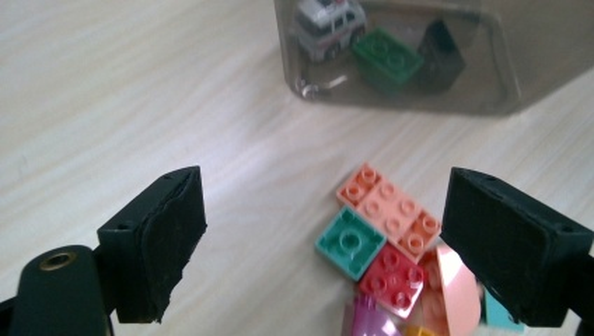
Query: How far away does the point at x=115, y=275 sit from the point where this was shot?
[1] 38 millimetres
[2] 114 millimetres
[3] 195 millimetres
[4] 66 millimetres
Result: 4
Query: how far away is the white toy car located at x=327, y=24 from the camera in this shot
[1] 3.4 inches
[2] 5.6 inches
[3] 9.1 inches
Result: 3
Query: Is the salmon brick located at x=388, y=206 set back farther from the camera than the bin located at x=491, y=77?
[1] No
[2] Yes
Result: 1
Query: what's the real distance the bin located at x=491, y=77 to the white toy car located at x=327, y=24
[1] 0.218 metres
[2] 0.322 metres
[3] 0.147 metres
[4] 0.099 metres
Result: 3
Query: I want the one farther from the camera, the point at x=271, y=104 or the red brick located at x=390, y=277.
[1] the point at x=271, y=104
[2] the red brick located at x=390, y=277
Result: 1
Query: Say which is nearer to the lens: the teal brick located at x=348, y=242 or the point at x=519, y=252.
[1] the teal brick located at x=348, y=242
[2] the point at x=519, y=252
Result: 2
